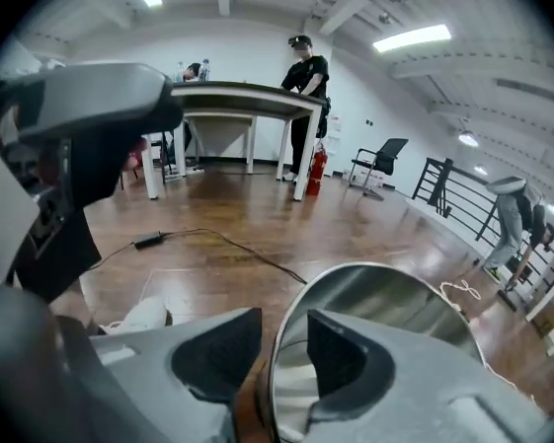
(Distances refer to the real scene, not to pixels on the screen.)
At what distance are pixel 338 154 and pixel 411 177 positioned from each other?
282.2 centimetres

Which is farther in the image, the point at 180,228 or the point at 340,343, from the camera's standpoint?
the point at 180,228

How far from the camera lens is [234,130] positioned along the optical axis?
7.613 ft

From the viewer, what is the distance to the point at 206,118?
205.2 centimetres

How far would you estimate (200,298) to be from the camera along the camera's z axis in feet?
1.24

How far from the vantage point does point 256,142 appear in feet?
8.31

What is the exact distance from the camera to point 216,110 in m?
1.26

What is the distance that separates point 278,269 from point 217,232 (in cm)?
34.8

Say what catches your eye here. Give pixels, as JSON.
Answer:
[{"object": "wastebasket", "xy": [391, 297]}]

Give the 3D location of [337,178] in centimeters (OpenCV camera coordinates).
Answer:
(118.5, -87.9, 279.5)

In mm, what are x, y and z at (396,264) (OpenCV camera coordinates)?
(616, 216, 617)

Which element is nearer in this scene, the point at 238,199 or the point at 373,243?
the point at 373,243

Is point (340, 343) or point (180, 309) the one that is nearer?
point (340, 343)

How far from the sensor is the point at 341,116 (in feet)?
7.62

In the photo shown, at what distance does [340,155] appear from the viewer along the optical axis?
9.639 feet

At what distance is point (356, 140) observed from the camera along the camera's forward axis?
9.263 feet

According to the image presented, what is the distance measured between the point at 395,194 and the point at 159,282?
4019 millimetres

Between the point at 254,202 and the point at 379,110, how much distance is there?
3669 millimetres
